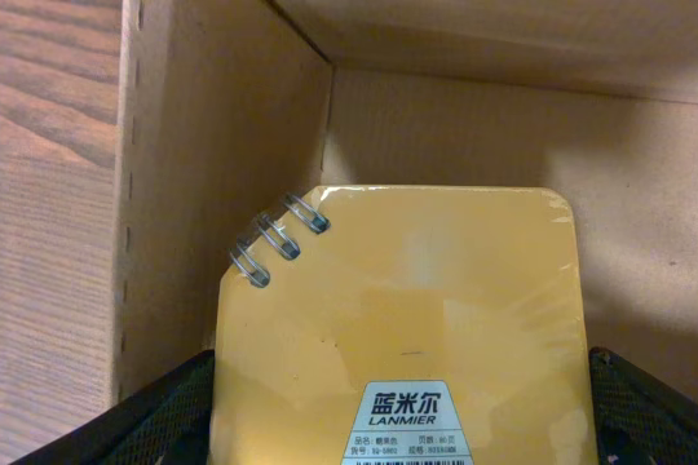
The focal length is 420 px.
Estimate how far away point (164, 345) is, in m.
0.097
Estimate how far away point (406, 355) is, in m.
0.085
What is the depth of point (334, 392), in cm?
8.3
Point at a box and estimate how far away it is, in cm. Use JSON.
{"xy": [630, 103], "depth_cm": 15.5}
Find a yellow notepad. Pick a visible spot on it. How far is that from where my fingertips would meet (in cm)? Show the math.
Where the fingertips would meet: at (397, 384), depth ≈ 9.5 cm
Yellow notepad: at (400, 353), depth ≈ 8.5 cm
Forward = object depth - fingertip depth = 8.5 - 9.5 = -1.0 cm
Right of the fingertips ≈ 0.1 cm
Down from the fingertips ≈ -1.0 cm
Straight-line distance = √(forward² + right² + down²) = √((-1.0)² + 0.1² + (-1.0)²) = 1.4 cm
